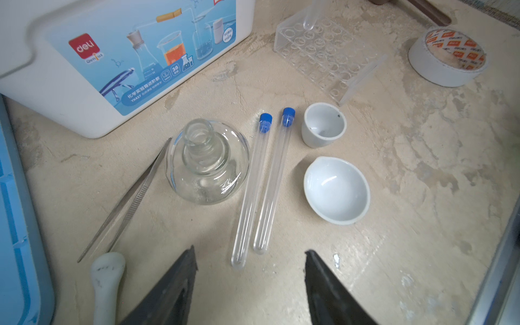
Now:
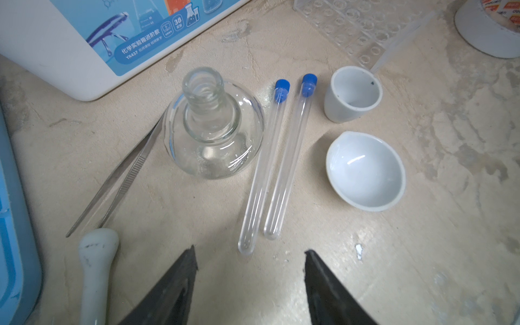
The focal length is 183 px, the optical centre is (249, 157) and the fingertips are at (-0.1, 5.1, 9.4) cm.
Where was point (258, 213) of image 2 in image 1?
[248, 231]
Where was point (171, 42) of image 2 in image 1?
[169, 84]
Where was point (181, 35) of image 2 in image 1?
[178, 78]
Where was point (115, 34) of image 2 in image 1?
[123, 85]
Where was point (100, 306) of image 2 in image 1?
[109, 324]
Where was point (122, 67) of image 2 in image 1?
[127, 109]
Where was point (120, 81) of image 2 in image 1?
[125, 119]
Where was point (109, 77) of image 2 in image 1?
[115, 117]
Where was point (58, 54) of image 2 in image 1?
[75, 105]
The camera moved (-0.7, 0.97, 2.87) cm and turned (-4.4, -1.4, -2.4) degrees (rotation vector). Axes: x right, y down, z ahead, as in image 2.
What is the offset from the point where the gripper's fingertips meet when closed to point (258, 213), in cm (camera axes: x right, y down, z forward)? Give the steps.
In image 1: (248, 231)
Lens distortion: small
With the camera's turn undone = (248, 231) rotated by (4.4, 1.4, 2.4) degrees = (250, 215)
Disparity in x = 250 - 258 = -8 px, too small to triangulate
Depth: about 16.5 cm
Right of the camera: about 0.8 cm
Down from the camera: about 4.8 cm
From the fingertips = (right, down, depth) - fingertips = (0.8, 4.8, 16.5) - (-0.1, 5.1, 9.4) = (0.9, -0.3, 7.1) cm
Between the fingers? no
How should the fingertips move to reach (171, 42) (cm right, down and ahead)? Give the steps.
In image 1: (169, 84)
Lens distortion: small, but non-square pixels can throw off triangulation
Depth: about 20.0 cm
Right of the camera: about -8.6 cm
Down from the camera: about -11.8 cm
From the fingertips = (right, down, depth) - fingertips = (-8.6, -11.8, 20.0) - (-0.1, 5.1, 9.4) = (-8.5, -16.9, 10.6) cm
Between the fingers? no
